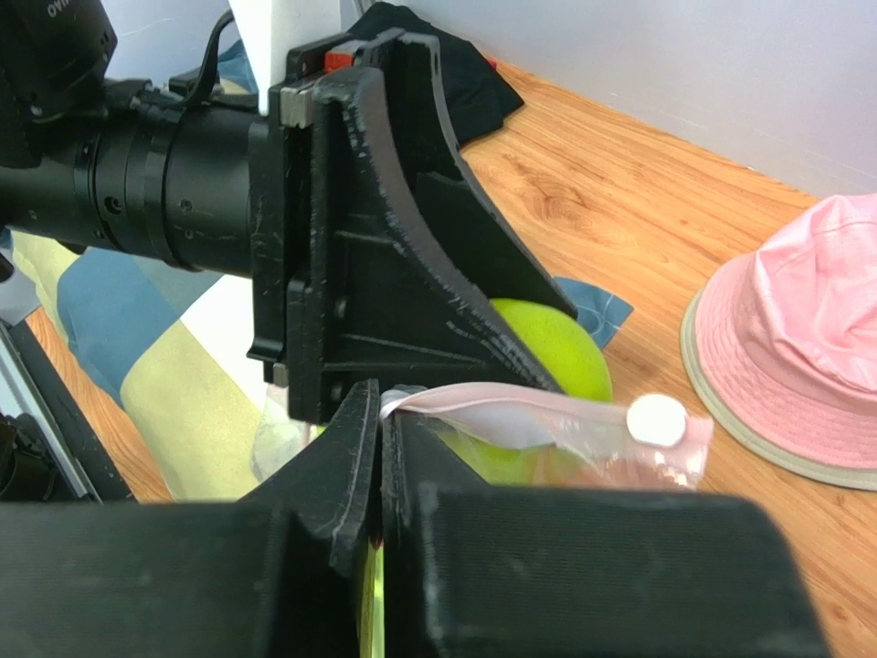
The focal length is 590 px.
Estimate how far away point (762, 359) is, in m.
0.452
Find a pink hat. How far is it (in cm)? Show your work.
Location: (827, 323)
Edge pixels: (826, 199), (826, 481)
Apparent span = 481 - 199 = 282 px
Actual span ≈ 22.0 cm
Depth = focal length * actual span / apparent span = 590 * 22.0 / 282 = 46.0 cm
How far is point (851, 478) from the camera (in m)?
0.456
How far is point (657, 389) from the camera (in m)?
0.536
